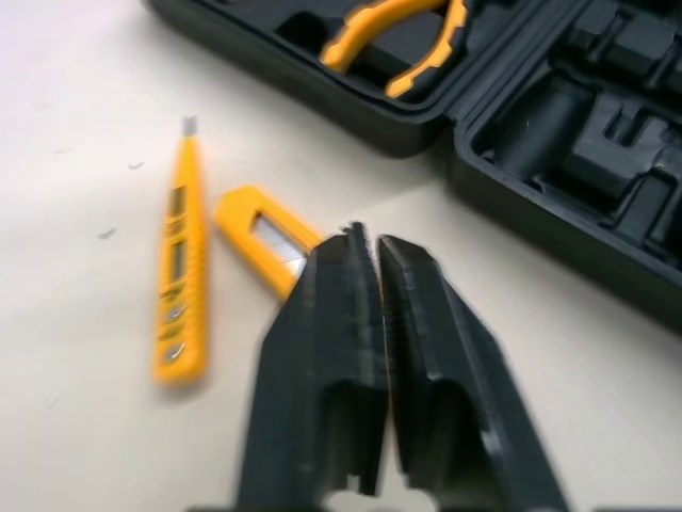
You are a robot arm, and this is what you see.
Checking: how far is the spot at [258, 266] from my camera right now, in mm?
164 millimeters

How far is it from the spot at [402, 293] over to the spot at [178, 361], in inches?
4.2 inches

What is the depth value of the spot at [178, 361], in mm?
148 millimeters

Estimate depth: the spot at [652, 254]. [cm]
15.2 centimeters

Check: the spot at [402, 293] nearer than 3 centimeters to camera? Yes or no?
no

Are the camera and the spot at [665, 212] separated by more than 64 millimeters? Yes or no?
yes

